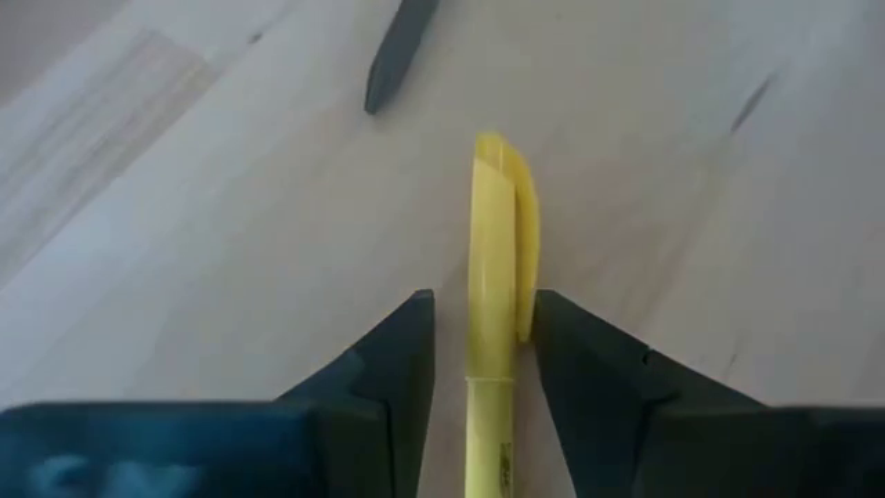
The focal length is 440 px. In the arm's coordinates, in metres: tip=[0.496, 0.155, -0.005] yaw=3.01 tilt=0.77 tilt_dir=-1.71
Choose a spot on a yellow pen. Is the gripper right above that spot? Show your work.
Yellow pen: at (491, 263)
Going straight down, the gripper lands at: (484, 321)
Error right in the picture ~ 0.001 m
Error up in the picture ~ 0.010 m
Picture right, in the arm's axes = (cos(yaw), sin(yaw)) = (cos(3.01), sin(3.01)) = (-0.991, 0.131)
Picture up, in the arm's axes = (-sin(yaw), cos(yaw)) = (-0.131, -0.991)
Move = error right * picture right + error up * picture up = 0.001 * (-0.991, 0.131) + 0.010 * (-0.131, -0.991) = (-0.002, -0.010) m
Goal = tip + move = (0.496, 0.155) + (-0.002, -0.010) = (0.494, 0.145) m
Length of the move = sqrt((-0.002)**2 + (-0.010)**2) = 0.010 m
Lined up (within 0.02 m)? 0.010 < 0.02, so yes
